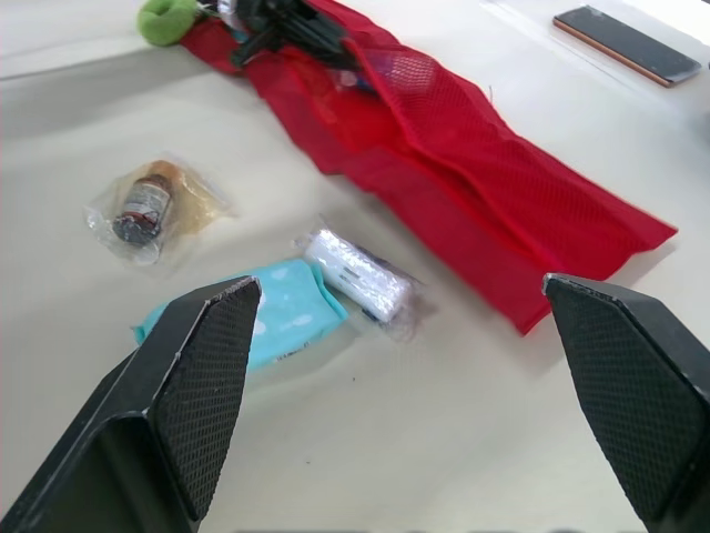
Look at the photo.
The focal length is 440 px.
- camera-nearest of pixel (153,191) and pixel (169,516): pixel (169,516)
- camera-to-pixel (162,290) distance: 259 mm
- direct distance pixel (162,495)–pixel (216,350): 24 mm
- pixel (162,495) vs pixel (488,344) farther: pixel (488,344)
